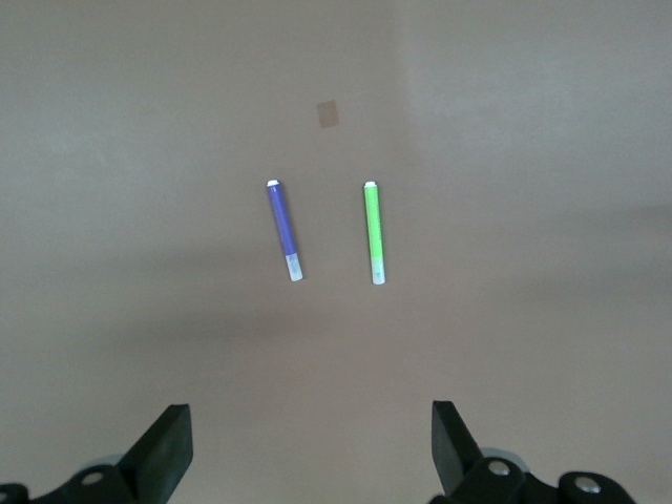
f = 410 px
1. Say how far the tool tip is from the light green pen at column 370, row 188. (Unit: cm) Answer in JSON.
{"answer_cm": 37.9}
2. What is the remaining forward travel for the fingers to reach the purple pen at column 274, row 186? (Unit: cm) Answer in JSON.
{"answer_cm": 36.1}
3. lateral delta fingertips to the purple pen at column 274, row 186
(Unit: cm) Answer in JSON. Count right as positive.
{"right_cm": -7.2}
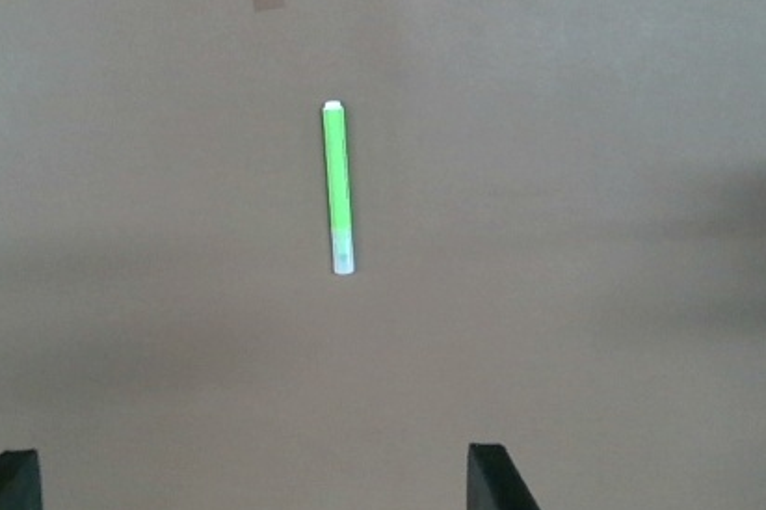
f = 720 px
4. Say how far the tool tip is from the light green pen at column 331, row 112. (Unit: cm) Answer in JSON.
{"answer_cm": 40.1}
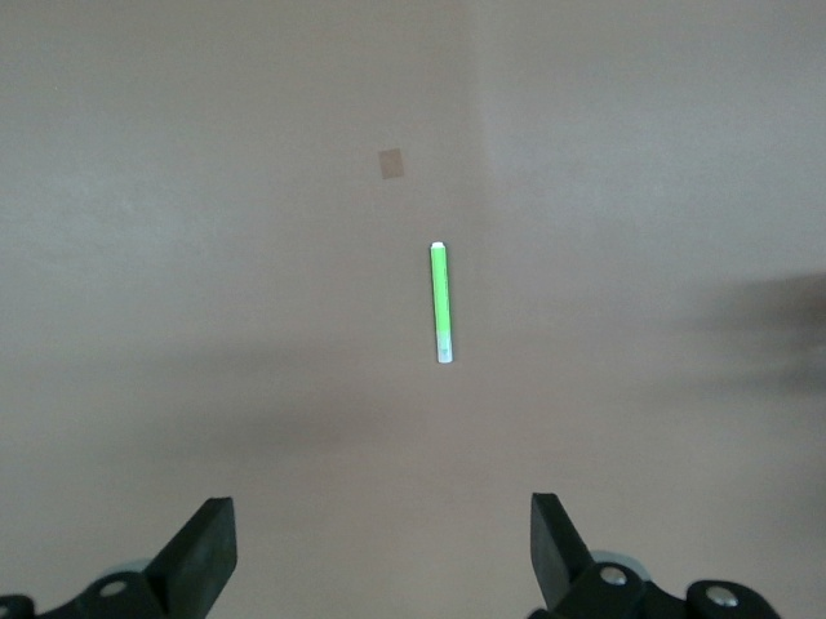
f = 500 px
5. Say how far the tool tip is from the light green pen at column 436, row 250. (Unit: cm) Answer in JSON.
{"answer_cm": 40.1}
